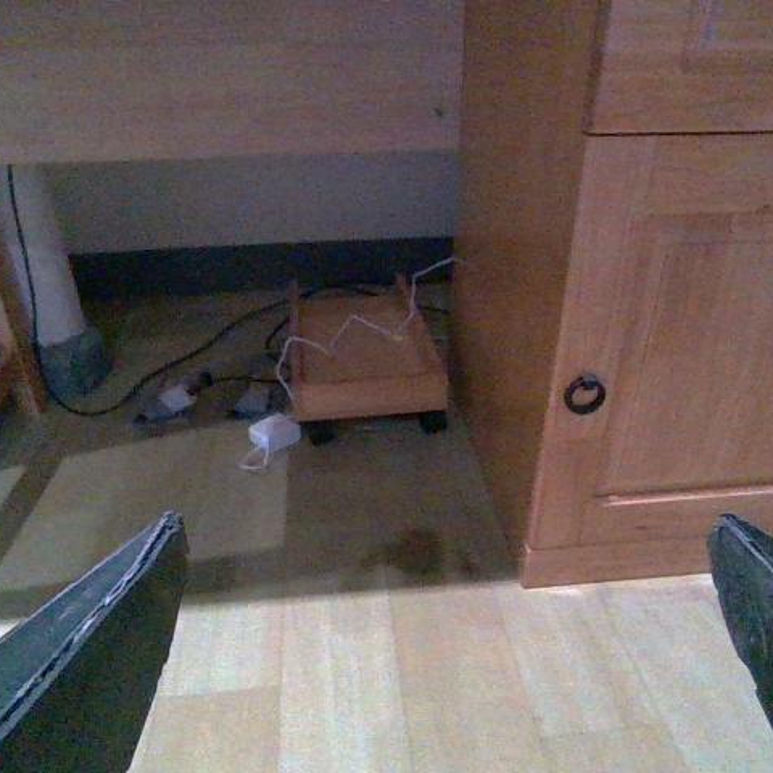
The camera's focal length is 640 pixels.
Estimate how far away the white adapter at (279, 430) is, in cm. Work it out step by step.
Physical size: about 7.7 cm
Opposite edges: (254, 444), (296, 422)
Apparent size = sqrt((296 - 254)^2 + (444 - 422)^2) = 47 px
Depth = focal length * physical size / apparent size = 640 * 7.7 / 47 = 104.9 cm
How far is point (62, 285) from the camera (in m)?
1.132
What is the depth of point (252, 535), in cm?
88.2
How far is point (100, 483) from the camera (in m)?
0.981
